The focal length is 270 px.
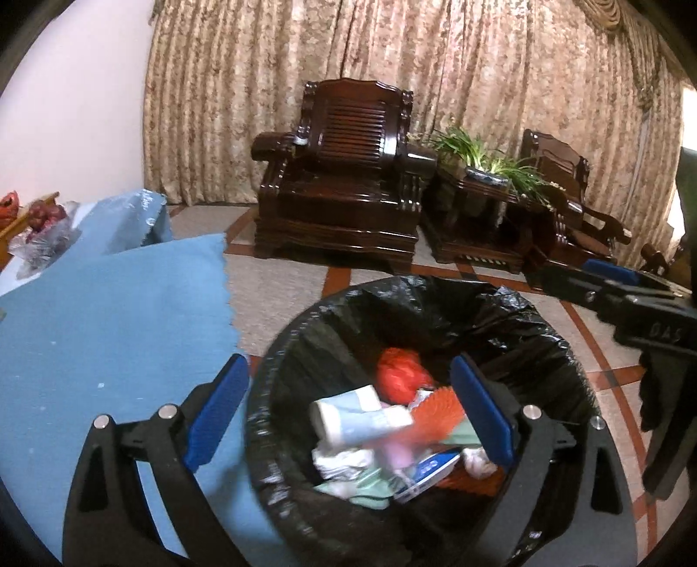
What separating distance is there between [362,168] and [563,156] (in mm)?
1697

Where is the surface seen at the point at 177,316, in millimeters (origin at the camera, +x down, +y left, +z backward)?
(35, 209, -274)

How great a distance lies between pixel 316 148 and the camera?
5.023ft

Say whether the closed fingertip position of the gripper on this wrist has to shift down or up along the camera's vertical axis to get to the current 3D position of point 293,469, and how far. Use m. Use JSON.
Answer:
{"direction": "down", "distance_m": 0.088}

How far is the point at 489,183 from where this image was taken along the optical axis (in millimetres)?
1269

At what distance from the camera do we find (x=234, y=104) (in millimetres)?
1554

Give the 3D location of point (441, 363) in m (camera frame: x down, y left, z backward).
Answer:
(0.106, -0.124, -0.346)

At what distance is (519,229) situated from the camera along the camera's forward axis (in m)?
1.466

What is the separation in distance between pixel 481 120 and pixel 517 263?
1055 millimetres

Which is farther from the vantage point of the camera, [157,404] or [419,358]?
[419,358]

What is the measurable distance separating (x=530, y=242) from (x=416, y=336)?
5.036 ft

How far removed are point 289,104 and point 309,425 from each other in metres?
1.996

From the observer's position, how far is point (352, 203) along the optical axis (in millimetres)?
1163

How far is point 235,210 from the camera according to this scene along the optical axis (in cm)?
187.3

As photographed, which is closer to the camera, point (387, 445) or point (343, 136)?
point (387, 445)

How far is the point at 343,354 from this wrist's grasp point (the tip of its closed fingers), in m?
0.152

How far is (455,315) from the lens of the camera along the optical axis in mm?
328

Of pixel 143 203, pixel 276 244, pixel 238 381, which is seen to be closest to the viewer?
pixel 238 381

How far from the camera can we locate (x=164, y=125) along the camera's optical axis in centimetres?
155.8

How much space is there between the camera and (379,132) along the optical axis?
1.498 metres

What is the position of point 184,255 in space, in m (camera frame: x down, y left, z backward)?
(-0.049, 0.264, -0.363)

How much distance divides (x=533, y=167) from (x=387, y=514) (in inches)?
85.15

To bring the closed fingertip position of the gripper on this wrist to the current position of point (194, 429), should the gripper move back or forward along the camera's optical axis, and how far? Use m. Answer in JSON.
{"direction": "back", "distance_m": 0.067}

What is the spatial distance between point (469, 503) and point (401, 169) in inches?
47.53

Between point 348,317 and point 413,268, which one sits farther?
point 413,268

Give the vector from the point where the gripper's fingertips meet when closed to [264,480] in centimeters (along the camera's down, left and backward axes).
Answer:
(8.6, 5.4, 0.2)

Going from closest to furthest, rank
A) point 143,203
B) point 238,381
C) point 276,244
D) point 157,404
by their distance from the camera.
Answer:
point 238,381 < point 157,404 < point 143,203 < point 276,244
